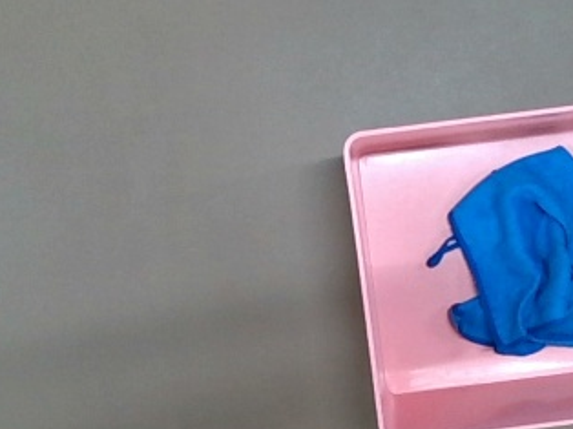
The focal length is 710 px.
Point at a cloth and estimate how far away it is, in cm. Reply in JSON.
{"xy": [524, 223], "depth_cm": 58.9}
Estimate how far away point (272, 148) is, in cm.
60.5
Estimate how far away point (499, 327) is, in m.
0.602
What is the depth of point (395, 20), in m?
0.588
